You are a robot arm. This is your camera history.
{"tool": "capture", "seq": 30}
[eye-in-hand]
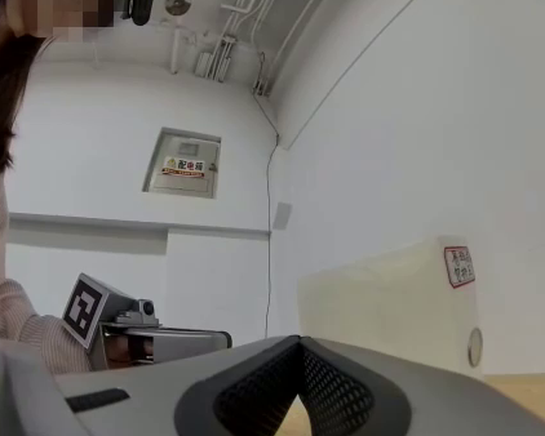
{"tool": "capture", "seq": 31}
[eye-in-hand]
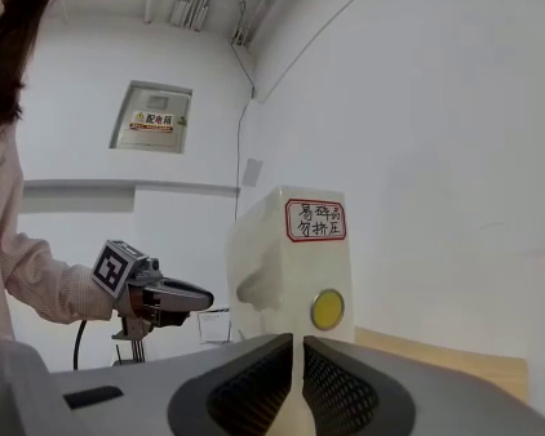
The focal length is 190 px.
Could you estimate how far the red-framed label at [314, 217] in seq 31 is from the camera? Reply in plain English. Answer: 12.7 cm from the camera.
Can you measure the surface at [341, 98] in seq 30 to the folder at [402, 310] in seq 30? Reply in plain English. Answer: It comes to 113.7 cm.
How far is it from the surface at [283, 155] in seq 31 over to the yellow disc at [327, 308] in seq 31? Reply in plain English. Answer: It's about 102.5 cm.
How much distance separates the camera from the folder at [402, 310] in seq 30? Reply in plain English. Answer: Close to 12.0 cm.
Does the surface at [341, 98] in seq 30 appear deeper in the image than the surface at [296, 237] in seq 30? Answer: no
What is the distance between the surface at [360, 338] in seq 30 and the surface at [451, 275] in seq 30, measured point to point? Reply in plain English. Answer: They're about 10.6 cm apart.
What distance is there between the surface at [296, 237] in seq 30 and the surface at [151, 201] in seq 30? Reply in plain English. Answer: They're about 92.0 cm apart.
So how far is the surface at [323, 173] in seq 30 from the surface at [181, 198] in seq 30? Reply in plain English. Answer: It's about 87.1 cm.
